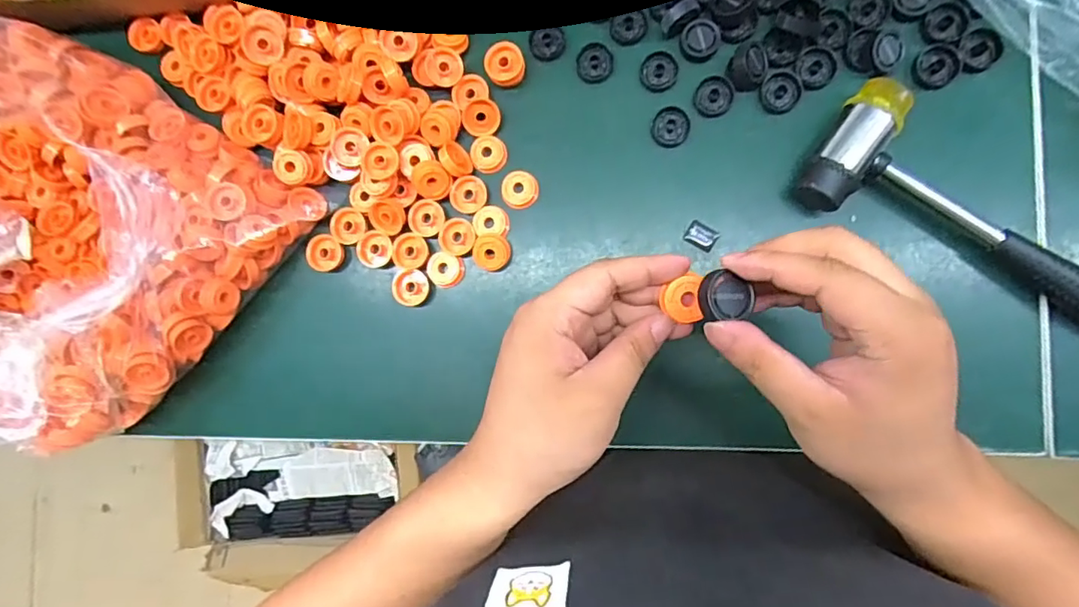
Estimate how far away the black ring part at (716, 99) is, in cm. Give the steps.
Opposite edges: (714, 75), (714, 117)
True size: about 2.8 cm
Size in pixels = 117 - 75 = 42 px
Focal length: about 550 px
Depth = focal length * true size / size in pixels = 550 * 2.8 / 42 = 36.7 cm
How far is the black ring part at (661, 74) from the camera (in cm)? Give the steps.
Opposite edges: (659, 51), (659, 92)
True size: about 2.8 cm
Size in pixels = 92 - 51 = 41 px
Depth = focal length * true size / size in pixels = 550 * 2.8 / 41 = 37.6 cm
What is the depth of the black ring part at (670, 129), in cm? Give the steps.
Opposite edges: (670, 106), (670, 148)
True size: about 2.8 cm
Size in pixels = 148 - 106 = 42 px
Depth = focal length * true size / size in pixels = 550 * 2.8 / 42 = 36.7 cm
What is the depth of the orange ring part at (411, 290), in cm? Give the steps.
Opposite edges: (391, 288), (431, 288)
True size: about 2.8 cm
Size in pixels = 431 - 391 = 40 px
Depth = focal length * true size / size in pixels = 550 * 2.8 / 40 = 38.5 cm
